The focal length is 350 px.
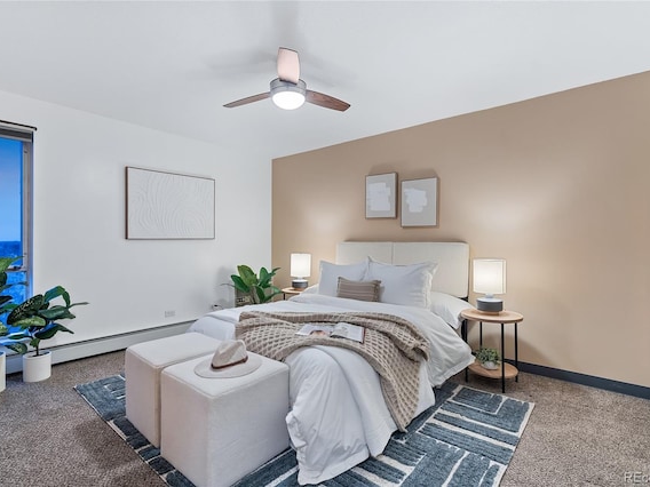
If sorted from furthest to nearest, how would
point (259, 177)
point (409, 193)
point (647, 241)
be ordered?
point (259, 177), point (409, 193), point (647, 241)

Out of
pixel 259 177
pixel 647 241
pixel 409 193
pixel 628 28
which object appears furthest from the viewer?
pixel 259 177

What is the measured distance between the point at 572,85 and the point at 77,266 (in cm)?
501

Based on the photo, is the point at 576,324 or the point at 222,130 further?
the point at 222,130

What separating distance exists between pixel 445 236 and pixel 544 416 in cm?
191

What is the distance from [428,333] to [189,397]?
1781 mm

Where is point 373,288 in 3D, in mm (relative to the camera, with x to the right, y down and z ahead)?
(469, 434, 3345)

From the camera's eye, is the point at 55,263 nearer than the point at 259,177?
Yes

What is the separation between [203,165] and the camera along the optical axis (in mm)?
4741

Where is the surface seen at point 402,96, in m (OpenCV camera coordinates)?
(0.71, -1.36, 3.20)

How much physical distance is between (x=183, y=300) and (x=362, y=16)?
12.5ft

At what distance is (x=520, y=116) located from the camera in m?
3.28

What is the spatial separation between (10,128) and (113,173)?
898 mm

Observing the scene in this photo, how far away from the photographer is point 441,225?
3832 mm

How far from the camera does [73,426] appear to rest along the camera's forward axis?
2339 millimetres

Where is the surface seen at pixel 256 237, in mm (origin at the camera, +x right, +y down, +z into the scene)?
(-1053, -99, 5421)

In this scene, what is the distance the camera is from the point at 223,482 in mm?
1730

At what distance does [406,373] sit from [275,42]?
7.91 feet

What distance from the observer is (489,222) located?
11.5ft

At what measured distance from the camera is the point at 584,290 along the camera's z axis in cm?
296

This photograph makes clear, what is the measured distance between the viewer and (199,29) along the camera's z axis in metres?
2.24

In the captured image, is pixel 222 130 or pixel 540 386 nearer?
pixel 540 386

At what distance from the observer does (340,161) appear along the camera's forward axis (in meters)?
4.71
